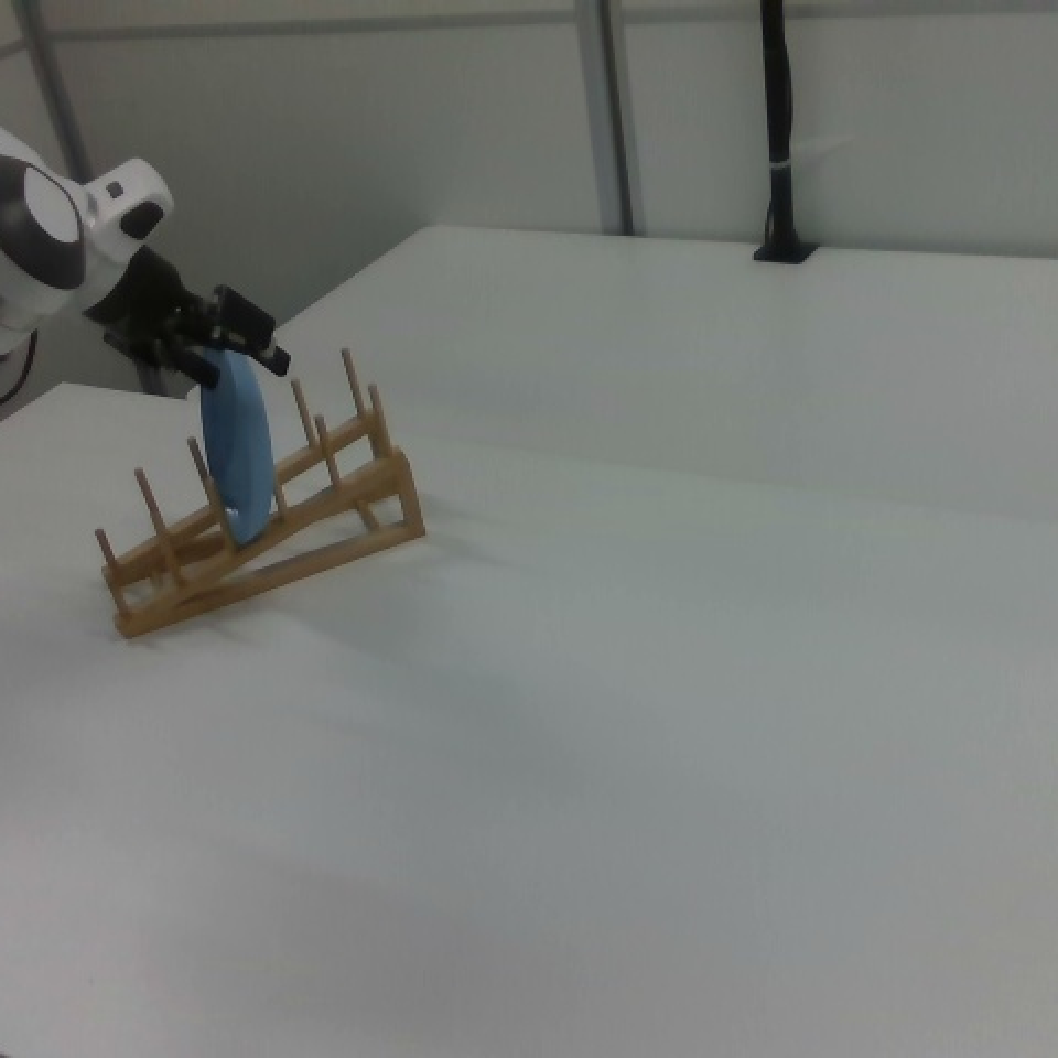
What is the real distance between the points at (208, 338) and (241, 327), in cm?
3.8
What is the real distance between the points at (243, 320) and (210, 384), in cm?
13.2
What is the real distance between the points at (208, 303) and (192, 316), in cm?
1.8
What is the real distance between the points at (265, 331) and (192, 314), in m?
0.060
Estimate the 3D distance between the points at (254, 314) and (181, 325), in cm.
6.1
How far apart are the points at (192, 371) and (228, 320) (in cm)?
12.5
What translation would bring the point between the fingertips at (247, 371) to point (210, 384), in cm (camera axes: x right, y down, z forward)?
-3.8, 1.0, 1.6
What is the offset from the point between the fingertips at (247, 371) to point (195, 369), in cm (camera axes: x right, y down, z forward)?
-4.8, -0.2, 0.2
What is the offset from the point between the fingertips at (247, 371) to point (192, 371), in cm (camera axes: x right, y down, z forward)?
-4.9, 0.0, -0.1
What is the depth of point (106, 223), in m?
1.015
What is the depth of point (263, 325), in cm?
112.4
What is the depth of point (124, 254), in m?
1.033
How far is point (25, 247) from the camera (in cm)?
89.6
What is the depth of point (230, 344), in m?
1.129
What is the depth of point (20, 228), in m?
0.896
